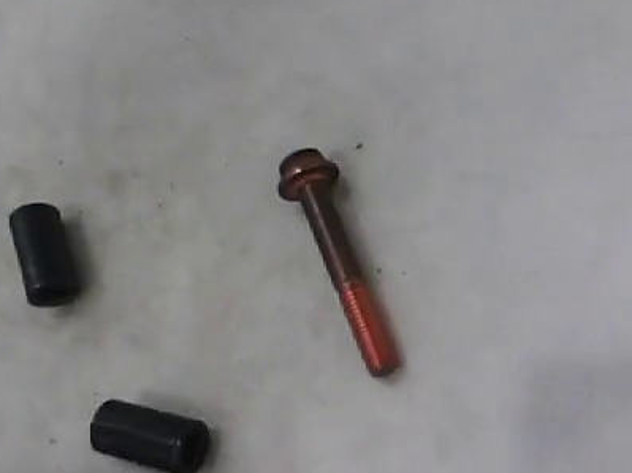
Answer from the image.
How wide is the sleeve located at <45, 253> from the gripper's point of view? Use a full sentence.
A grasp on the sleeve located at <45, 253> requires a jaw opening of about 17 mm.
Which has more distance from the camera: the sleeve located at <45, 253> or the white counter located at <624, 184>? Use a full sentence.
Of the white counter located at <624, 184> and the sleeve located at <45, 253>, the one farther from the camera is the sleeve.
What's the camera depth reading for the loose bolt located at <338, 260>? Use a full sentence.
From the lens, the loose bolt located at <338, 260> is about 219 mm away.
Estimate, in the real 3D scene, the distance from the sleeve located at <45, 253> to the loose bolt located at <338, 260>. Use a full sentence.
Measured point to point, the sleeve located at <45, 253> and the loose bolt located at <338, 260> are 93 mm apart.
